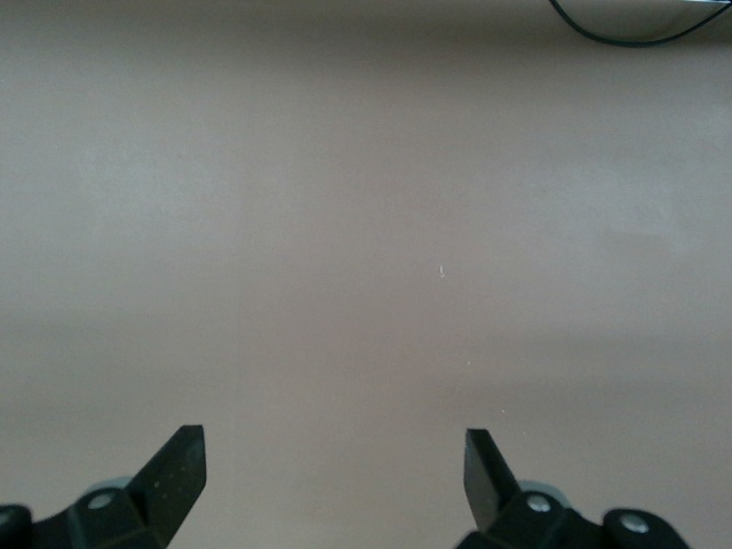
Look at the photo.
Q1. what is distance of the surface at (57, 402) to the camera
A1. Around 57.3cm

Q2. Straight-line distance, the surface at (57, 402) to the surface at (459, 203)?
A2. Around 58.2cm

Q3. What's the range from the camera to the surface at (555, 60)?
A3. Around 54.9cm

